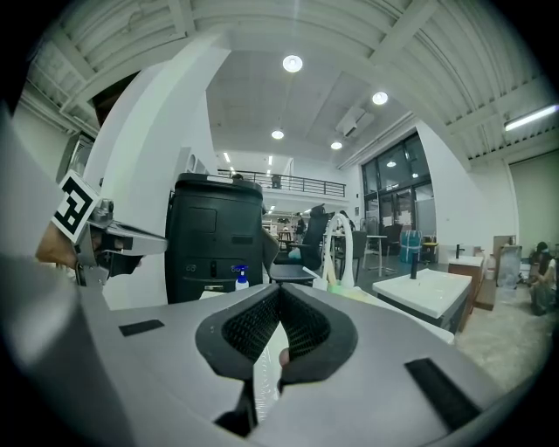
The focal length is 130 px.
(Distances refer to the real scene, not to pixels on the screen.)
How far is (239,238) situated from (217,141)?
631.4 cm

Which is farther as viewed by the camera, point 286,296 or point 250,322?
point 286,296

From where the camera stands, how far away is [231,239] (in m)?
0.677

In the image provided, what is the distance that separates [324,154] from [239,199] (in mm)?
6812

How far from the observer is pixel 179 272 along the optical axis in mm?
563

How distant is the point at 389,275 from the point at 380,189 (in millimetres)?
4058

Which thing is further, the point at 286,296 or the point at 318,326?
the point at 286,296

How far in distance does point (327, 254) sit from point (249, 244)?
43.1 centimetres

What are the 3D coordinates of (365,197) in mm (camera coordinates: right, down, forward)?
(3908, -1029, 5397)

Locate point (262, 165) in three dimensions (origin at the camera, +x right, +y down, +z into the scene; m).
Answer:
(-0.883, -2.745, 6.303)

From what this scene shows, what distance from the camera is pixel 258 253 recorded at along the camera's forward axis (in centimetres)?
75.6

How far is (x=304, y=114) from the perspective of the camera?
14.058 feet

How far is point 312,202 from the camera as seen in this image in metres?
6.334

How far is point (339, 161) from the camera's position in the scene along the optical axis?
21.359 ft

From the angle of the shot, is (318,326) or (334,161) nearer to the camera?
(318,326)

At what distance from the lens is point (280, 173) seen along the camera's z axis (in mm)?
6669

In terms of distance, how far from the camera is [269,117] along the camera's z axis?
454.9 centimetres
